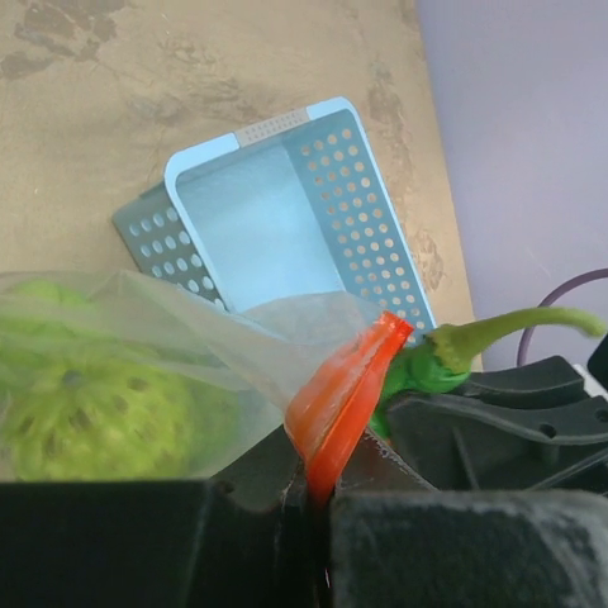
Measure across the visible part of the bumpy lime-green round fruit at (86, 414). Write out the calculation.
Real size ≈ 8.4 cm
Edges: (6, 414), (190, 414)
Size in pixels = 190 - 6 = 184 px
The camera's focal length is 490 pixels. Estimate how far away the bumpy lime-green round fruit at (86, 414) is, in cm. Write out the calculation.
Depth = focal length × real size / size in pixels = 490 × 8.4 / 184 = 22.4 cm
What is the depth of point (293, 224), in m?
0.459
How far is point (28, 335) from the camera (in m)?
0.242
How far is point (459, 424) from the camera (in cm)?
19.2
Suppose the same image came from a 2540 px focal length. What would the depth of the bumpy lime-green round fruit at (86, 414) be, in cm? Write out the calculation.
Depth = focal length × real size / size in pixels = 2540 × 8.4 / 184 = 116.0 cm
